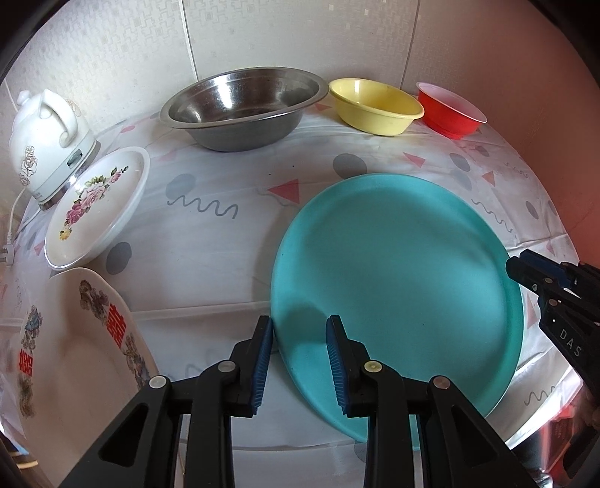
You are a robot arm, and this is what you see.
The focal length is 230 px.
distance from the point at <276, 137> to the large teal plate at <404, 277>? 16.8 cm
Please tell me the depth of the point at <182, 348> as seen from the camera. 12.3 cm
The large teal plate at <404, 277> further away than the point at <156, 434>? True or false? True
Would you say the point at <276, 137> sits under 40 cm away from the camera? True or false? True
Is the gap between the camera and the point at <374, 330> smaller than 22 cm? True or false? True
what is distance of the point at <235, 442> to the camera 9.7 cm
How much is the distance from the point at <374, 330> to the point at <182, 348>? 11.8 cm
